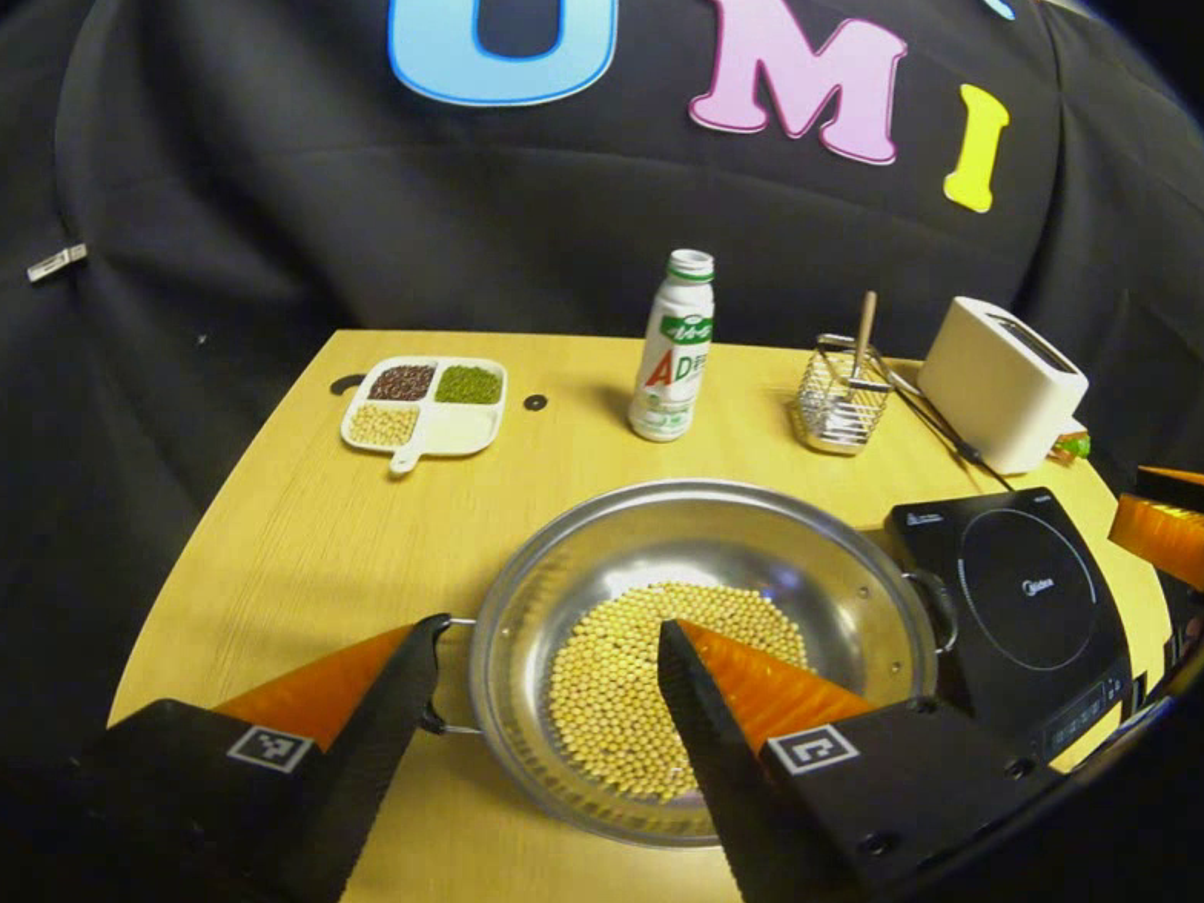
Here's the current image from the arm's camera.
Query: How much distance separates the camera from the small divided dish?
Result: Roughly 466 millimeters
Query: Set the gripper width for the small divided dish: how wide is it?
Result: Roughly 161 millimeters
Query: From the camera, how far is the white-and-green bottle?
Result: Roughly 402 millimeters
